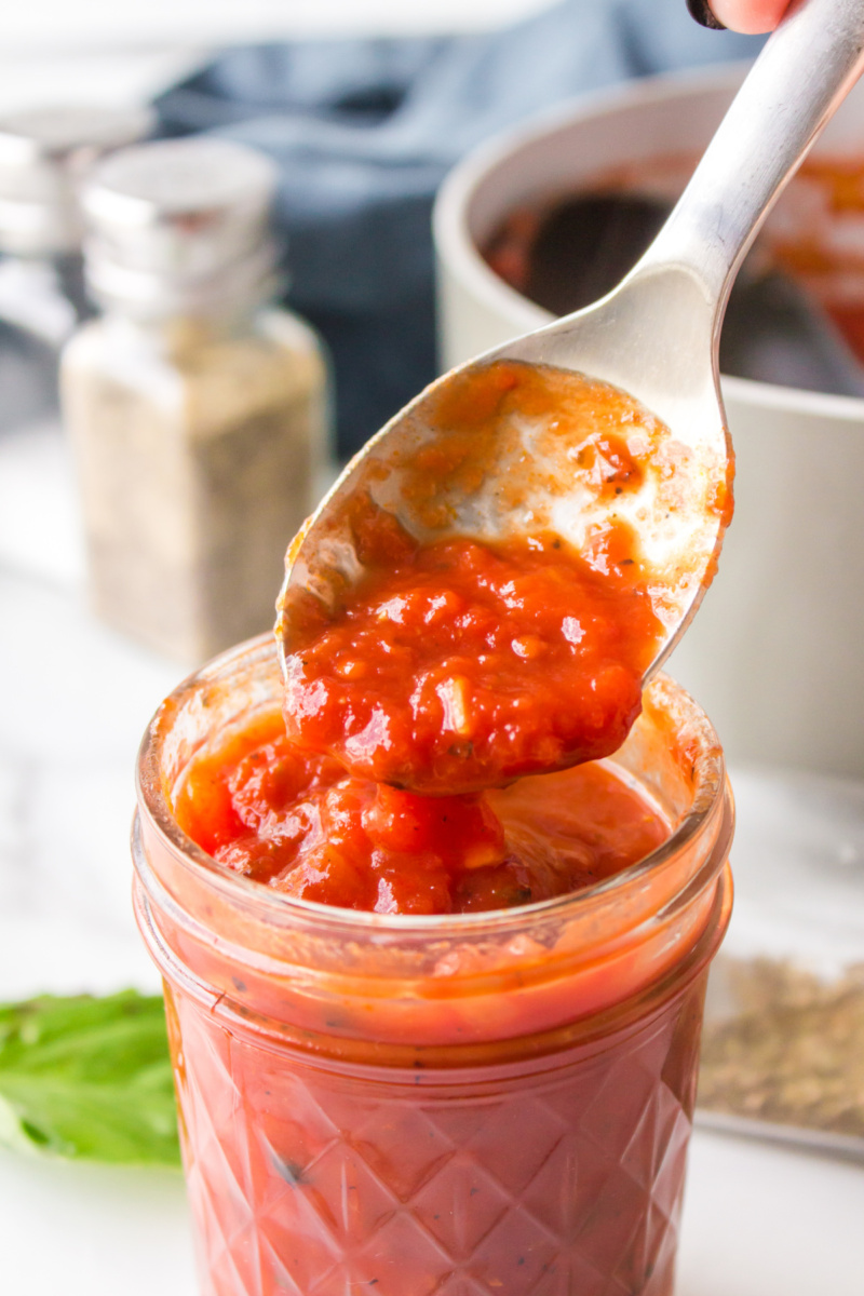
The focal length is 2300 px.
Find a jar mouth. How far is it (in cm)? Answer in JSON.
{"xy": [427, 925], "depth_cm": 26.7}
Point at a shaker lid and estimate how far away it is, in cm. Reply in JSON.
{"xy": [180, 206], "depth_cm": 42.9}
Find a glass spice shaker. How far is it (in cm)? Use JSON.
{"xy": [189, 397], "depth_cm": 44.1}
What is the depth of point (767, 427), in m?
0.348
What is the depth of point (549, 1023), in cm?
27.5
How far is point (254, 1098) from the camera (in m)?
0.287
